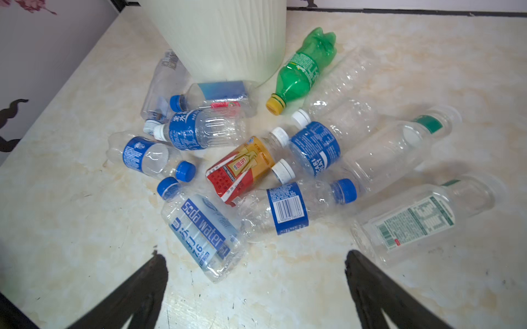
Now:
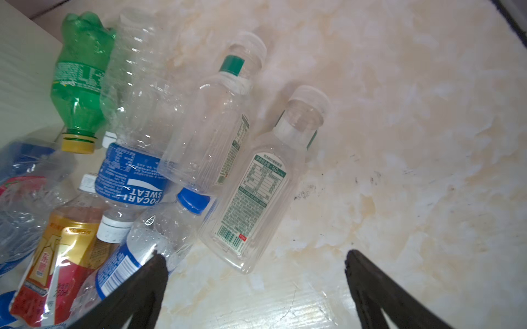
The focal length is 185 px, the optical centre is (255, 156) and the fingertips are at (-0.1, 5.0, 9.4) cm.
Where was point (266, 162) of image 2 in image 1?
[439, 206]
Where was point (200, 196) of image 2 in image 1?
[355, 192]
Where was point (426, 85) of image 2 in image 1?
out of view
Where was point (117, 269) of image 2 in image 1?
[288, 199]
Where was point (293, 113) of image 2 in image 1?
[461, 186]
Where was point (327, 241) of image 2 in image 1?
[434, 298]
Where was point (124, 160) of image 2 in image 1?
[326, 138]
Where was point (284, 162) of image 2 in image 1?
[455, 216]
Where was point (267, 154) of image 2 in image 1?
[443, 201]
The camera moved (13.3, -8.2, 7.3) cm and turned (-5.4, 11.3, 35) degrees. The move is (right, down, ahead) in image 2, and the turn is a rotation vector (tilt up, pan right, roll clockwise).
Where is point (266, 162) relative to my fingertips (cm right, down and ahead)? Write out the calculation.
In image 1: (439, 206)
Lens distortion: small
With the camera's turn undone = (439, 206) rotated by (5.4, -11.3, -35) degrees = (371, 95)
Parallax in x = 371 − 266 = 105 px
Pixels from centre = 371 − 255 = 116 px
Depth = (focal length × move right − pixels from centre × move ahead) ÷ parallax = (185 × 13.3 − 116 × 7.3) ÷ 105 = (2460.5 − 846.8) ÷ 105 = 1613.7 ÷ 105 = 15.4 cm
Right of the camera = (x − centre x) × depth ÷ focal length = (266 − 255) × 15.4 ÷ 185 = 0.9 cm
Down from the camera = (y − centre y) × depth ÷ focal length = (162 − 156) × 15.4 ÷ 185 = 0.5 cm
Offset = (right, down, depth) − fingertips = (0.9, 0.5, 15.4) − (-0.1, 5.0, 9.4) = (1.0, -4.5, 6.0) cm
Between the fingers? no
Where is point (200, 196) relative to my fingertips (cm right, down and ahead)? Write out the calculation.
In image 1: (355, 192)
Lens distortion: small
With the camera's turn undone = (355, 192) rotated by (5.4, -11.3, -35) degrees = (311, 125)
Parallax in x = 311 − 200 = 111 px
Pixels from centre = 311 − 255 = 56 px
Depth = (focal length × move right − pixels from centre × move ahead) ÷ parallax = (185 × 13.3 − 56 × 7.3) ÷ 111 = (2460.5 − 408.8) ÷ 111 = 2051.7 ÷ 111 = 18.5 cm
Right of the camera ≈ -5.5 cm
Down from the camera ≈ 3.7 cm
Offset = (right, down, depth) − fingertips = (-5.5, 3.7, 18.5) − (-0.1, 5.0, 9.4) = (-5.4, -1.3, 9.1) cm
Between the fingers? no
